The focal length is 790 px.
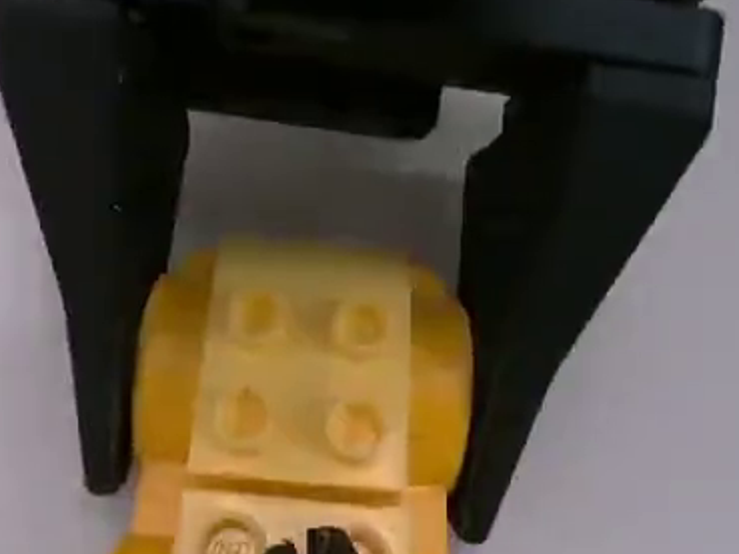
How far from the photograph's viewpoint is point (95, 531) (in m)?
0.140

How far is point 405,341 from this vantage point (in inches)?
4.86

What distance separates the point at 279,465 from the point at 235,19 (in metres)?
0.063

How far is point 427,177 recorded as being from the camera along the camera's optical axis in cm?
18.9

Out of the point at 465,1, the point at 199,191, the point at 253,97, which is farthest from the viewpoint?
the point at 199,191

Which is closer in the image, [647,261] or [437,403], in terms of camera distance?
[437,403]

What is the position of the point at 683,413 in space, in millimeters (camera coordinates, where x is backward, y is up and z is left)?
(-168, -28, -65)

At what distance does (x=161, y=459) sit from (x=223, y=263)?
0.033 m

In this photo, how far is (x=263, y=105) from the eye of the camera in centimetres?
15.1

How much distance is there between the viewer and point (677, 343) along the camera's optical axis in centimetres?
17.5

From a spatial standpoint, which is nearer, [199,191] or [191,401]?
[191,401]

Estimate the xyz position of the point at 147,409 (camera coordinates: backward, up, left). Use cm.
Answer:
(-12.3, -2.1, 3.6)

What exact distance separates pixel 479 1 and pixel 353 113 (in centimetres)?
5.0

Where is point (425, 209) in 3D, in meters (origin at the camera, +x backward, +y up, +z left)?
(-0.185, 0.016, -0.013)

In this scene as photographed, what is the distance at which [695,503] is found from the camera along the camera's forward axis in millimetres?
158

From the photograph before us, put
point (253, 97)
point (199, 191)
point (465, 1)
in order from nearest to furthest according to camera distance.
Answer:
point (465, 1) → point (253, 97) → point (199, 191)

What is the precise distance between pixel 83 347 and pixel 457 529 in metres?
0.070

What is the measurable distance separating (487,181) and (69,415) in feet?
0.308

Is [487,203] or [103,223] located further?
[487,203]

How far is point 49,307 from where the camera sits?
0.525 feet

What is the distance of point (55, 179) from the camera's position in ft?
0.356

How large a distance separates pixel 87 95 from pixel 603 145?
71mm

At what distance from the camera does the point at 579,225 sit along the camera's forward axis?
11.5cm
